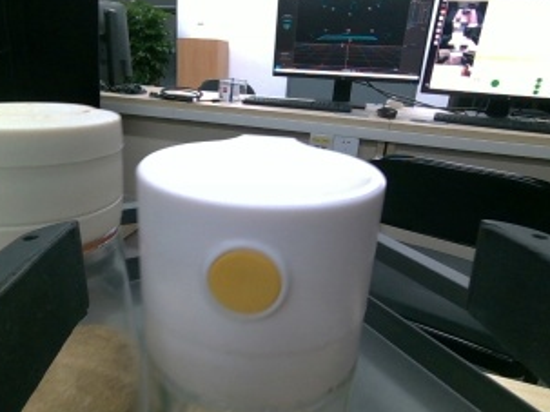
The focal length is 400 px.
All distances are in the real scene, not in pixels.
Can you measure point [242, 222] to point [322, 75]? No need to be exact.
172 centimetres.
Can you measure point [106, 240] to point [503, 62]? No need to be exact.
168 centimetres.
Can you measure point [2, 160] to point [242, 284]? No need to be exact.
8 centimetres.
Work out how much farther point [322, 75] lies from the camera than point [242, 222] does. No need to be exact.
161 centimetres.
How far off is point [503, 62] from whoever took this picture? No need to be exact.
148 centimetres.
